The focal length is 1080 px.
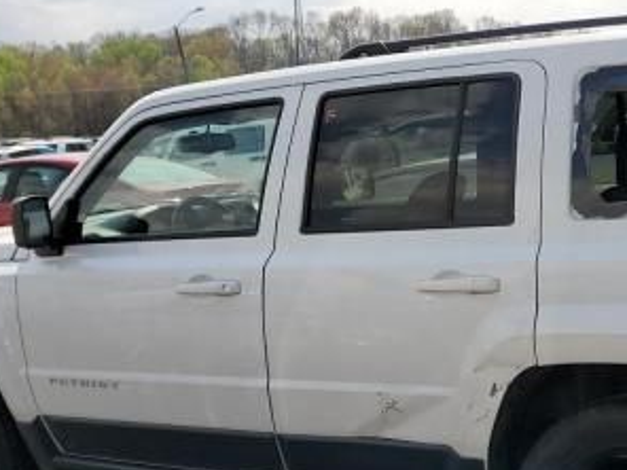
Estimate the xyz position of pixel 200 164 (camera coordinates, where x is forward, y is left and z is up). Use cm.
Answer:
(415, 42, 26)

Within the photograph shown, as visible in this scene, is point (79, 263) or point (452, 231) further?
point (79, 263)

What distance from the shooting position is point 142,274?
13.4ft

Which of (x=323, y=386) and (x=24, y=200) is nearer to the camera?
(x=323, y=386)

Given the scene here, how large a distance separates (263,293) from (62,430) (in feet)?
4.19

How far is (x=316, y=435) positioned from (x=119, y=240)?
1132 mm

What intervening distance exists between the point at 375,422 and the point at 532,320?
71 centimetres

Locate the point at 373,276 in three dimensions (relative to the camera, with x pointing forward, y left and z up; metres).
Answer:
(3.50, -0.20, -0.13)

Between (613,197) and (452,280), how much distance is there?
55 centimetres

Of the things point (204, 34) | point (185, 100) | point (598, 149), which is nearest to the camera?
point (598, 149)

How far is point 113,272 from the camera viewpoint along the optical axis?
4177 millimetres

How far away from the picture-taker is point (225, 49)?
67761 millimetres

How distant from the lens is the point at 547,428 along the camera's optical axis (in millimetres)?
3433

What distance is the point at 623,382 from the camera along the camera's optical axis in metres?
3.24

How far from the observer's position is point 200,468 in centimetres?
410

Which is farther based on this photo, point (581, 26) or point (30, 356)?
point (30, 356)

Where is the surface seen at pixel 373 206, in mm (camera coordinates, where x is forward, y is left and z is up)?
(3609, -203, 95)

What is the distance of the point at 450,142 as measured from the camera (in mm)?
3462

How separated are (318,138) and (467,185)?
2.04 ft

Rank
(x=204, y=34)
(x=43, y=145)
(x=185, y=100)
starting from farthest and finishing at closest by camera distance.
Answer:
(x=204, y=34) → (x=43, y=145) → (x=185, y=100)

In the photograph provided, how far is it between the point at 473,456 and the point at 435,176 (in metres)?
0.91

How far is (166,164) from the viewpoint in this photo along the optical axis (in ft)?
14.0

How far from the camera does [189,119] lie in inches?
165
